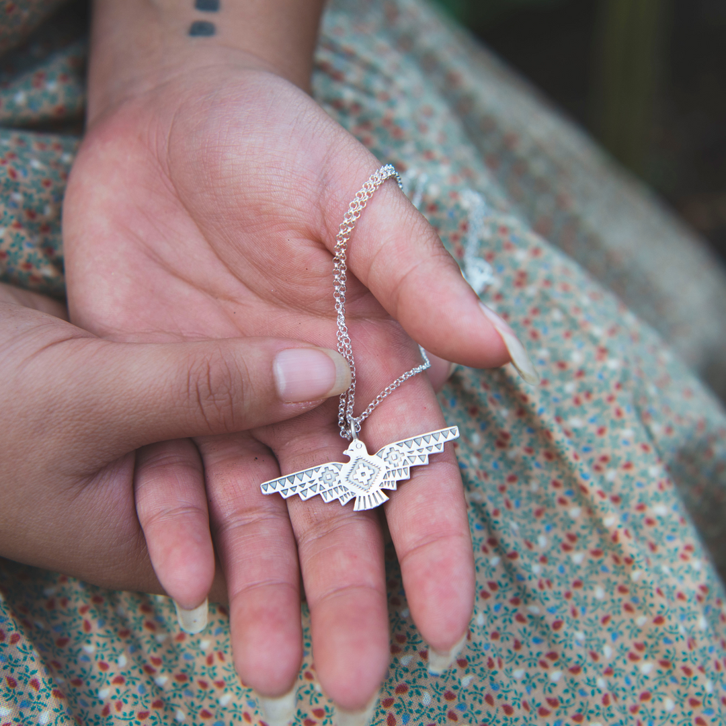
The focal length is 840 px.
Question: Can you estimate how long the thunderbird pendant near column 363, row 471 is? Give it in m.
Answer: 0.046 meters

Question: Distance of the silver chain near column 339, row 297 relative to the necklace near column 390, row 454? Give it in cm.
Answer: 4.0 centimeters

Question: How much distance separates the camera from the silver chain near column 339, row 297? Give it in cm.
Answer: 20.1 centimeters

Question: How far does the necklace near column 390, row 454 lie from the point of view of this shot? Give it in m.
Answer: 0.189 meters

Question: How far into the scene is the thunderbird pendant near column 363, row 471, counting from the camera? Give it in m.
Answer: 0.188 meters

